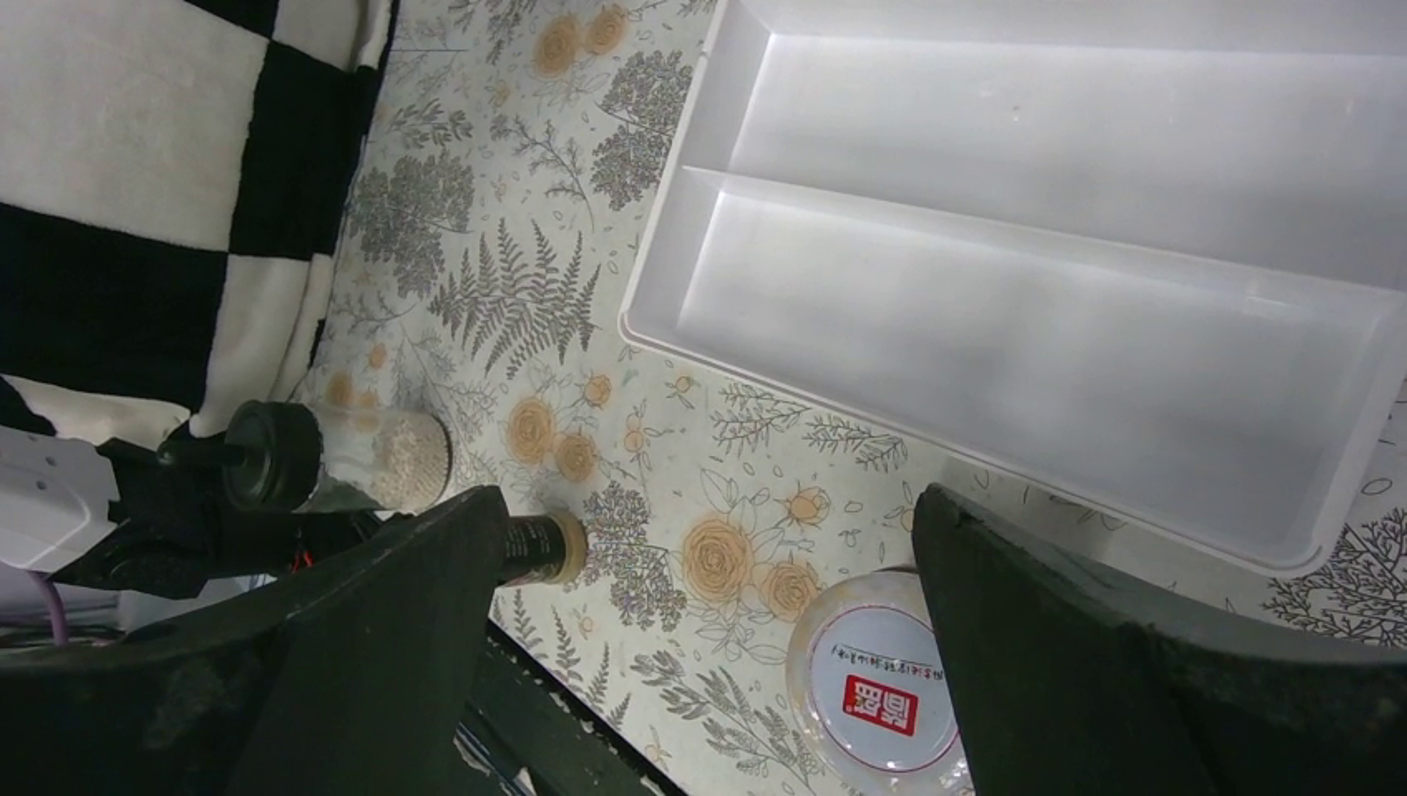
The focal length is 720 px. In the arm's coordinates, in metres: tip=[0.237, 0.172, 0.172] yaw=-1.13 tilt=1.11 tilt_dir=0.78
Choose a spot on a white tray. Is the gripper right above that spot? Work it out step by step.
White tray: at (1027, 231)
Spot straight below the gripper: (945, 497)
Gap right in the picture ≈ 0.039 m
Gap up in the picture ≈ 0.097 m
Picture right, in the arm's axes = (cos(yaw), sin(yaw)) = (cos(-1.13), sin(-1.13)) = (0.427, -0.904)
Picture up, in the arm's axes = (-sin(yaw), cos(yaw)) = (0.904, 0.427)
Move = gap right × picture right + gap up × picture up = 0.039 × (0.427, -0.904) + 0.097 × (0.904, 0.427) = (0.104, 0.006) m
Target = tip + move = (0.237, 0.172) + (0.104, 0.006) = (0.341, 0.178) m
Length of the move = √(0.104² + 0.006²) = 0.104 m
Lined up (within 0.02 m)? 0.104 ≥ 0.02, so no
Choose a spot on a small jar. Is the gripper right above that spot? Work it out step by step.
Small jar: at (291, 448)
Spot straight below the gripper: (945, 497)
Gap right in the picture ≈ -0.316 m
Gap up in the picture ≈ 0.027 m
Picture right, in the arm's axes = (cos(yaw), sin(yaw)) = (cos(-1.13), sin(-1.13)) = (0.427, -0.904)
Picture up, in the arm's axes = (-sin(yaw), cos(yaw)) = (0.904, 0.427)
Move = gap right × picture right + gap up × picture up = -0.316 × (0.427, -0.904) + 0.027 × (0.904, 0.427) = (-0.111, 0.297) m
Target = tip + move = (0.237, 0.172) + (-0.111, 0.297) = (0.126, 0.469) m
Length of the move = √((-0.111)² + 0.297²) = 0.317 m
Lined up (within 0.02 m)? 0.317 ≥ 0.02, so no
